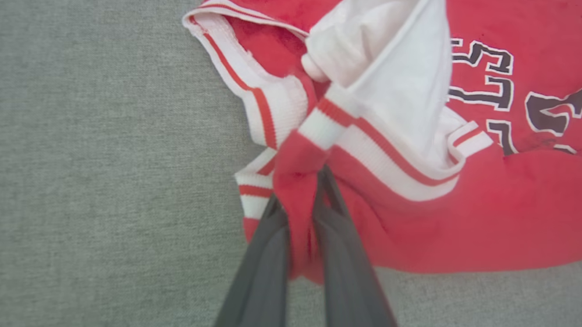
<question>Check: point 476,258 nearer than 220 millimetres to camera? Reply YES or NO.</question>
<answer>YES</answer>
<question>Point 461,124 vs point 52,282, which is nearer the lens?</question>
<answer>point 52,282</answer>
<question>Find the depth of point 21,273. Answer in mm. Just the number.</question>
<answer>135</answer>
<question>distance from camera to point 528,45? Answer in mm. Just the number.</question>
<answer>196</answer>
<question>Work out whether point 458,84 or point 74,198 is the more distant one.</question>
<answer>point 458,84</answer>
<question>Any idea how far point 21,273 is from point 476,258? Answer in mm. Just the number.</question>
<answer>223</answer>
